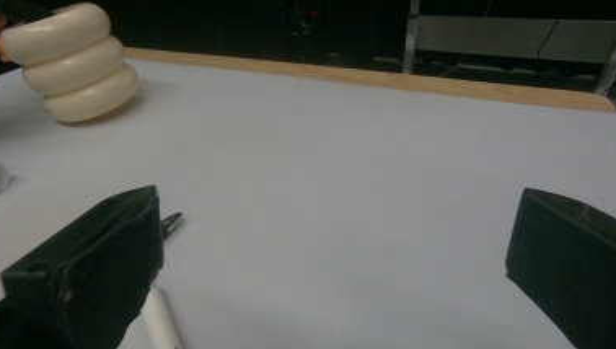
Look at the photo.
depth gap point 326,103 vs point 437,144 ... 3.1 inches
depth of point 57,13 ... 13.5 inches
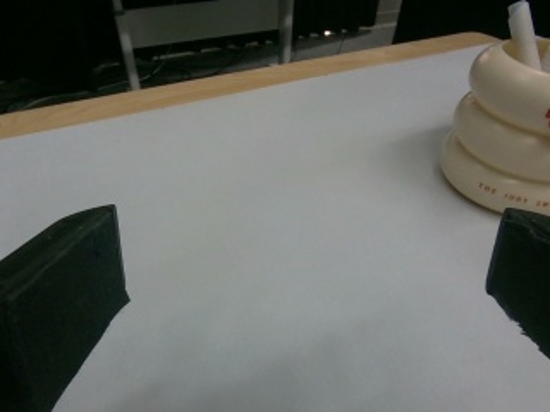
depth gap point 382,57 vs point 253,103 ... 6.6 inches
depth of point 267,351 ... 7.4 inches
